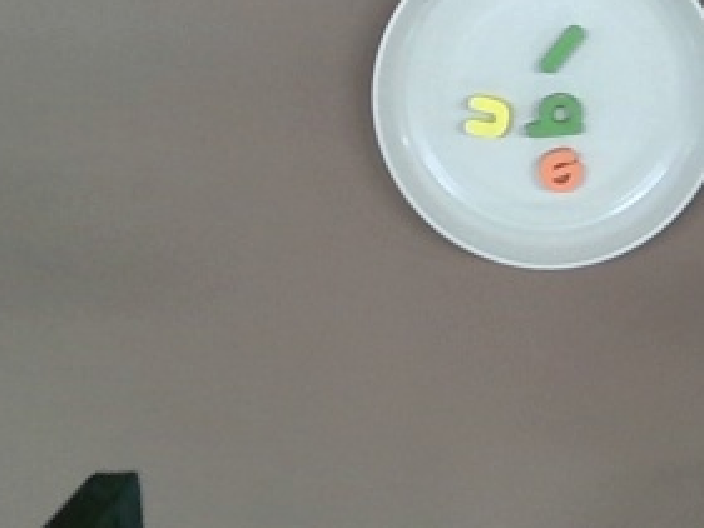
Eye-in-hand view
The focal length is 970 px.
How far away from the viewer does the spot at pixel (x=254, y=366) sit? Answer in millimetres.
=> about 645 mm
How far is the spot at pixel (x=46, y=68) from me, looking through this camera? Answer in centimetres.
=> about 60.2 cm
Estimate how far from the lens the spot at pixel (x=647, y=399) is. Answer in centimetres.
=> about 60.3 cm
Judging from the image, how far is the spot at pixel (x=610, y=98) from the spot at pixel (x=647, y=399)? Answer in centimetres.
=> about 19.5 cm
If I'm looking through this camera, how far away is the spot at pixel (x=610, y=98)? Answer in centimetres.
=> about 53.9 cm
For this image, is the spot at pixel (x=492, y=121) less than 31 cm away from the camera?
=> nope
